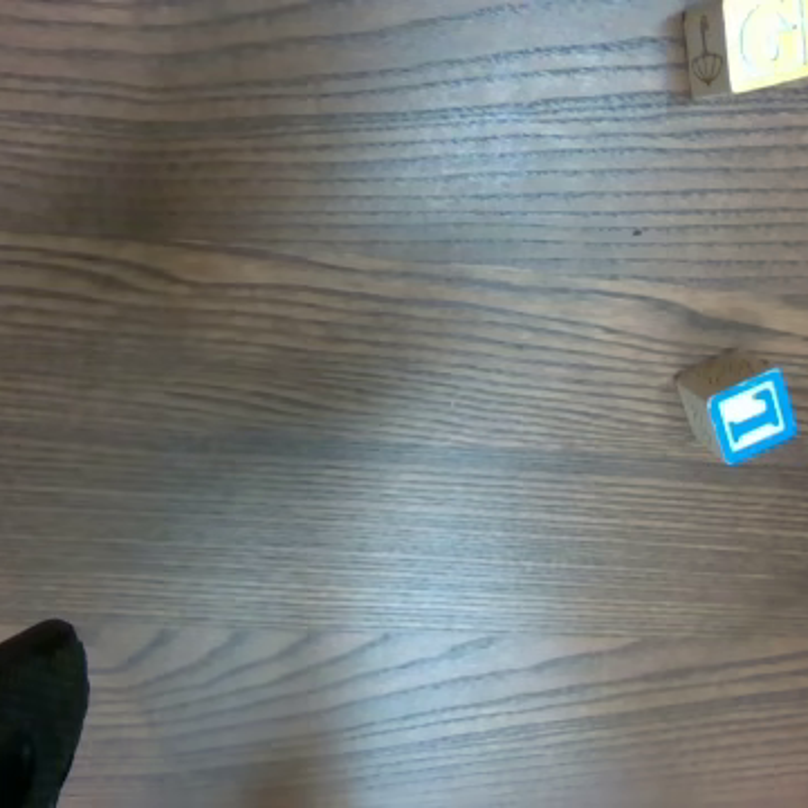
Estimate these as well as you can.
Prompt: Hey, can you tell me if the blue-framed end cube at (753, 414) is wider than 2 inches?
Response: no

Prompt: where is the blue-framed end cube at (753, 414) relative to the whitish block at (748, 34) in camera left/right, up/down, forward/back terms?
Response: right by 0.7 inches, down by 4.8 inches and forward by 1.7 inches

